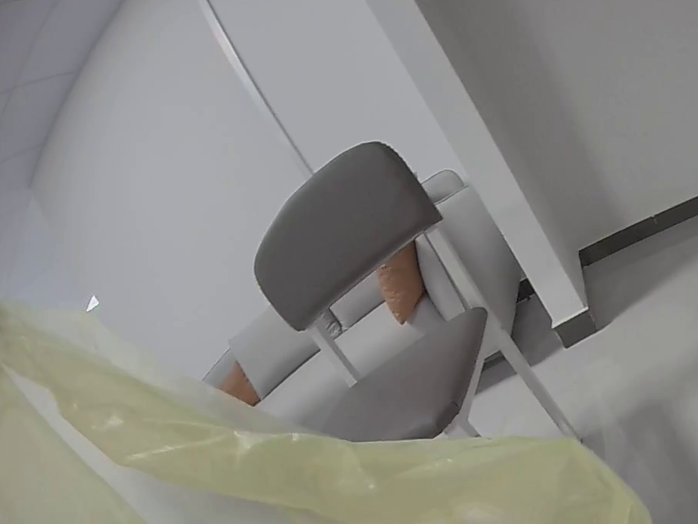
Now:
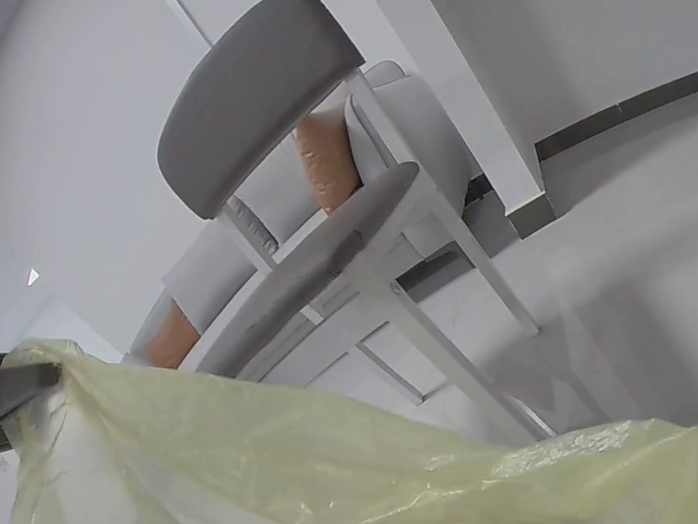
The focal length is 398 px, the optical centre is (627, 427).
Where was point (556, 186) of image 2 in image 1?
[598, 295]
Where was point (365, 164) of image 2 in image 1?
[431, 277]
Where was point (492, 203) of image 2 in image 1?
[536, 306]
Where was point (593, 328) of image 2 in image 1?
[628, 443]
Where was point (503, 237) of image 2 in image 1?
[547, 345]
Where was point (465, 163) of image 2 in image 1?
[515, 275]
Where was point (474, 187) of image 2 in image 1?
[521, 290]
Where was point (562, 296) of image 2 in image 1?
[603, 409]
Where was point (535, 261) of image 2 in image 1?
[578, 369]
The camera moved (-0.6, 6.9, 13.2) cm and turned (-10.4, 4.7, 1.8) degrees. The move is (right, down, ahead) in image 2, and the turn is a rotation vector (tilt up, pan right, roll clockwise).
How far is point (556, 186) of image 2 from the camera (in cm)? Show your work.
Same point in image 1: (598, 295)
Lens distortion: too large to triangulate
Depth: about 132.7 cm
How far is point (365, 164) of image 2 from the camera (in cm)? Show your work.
Same point in image 1: (431, 277)
Lens distortion: too large to triangulate
Depth: about 84.0 cm
